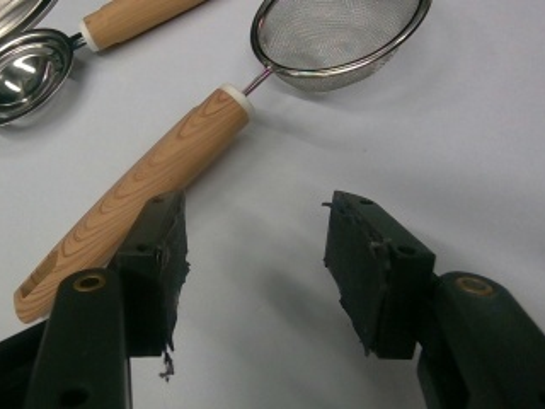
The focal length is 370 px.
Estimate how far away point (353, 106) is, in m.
0.160
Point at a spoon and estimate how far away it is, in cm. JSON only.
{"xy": [17, 75], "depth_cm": 21.1}
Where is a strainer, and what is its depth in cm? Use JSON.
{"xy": [326, 41], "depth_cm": 17.8}
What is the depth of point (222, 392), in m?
0.127
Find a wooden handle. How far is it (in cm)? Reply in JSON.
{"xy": [184, 150], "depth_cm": 14.1}
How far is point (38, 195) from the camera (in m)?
0.183
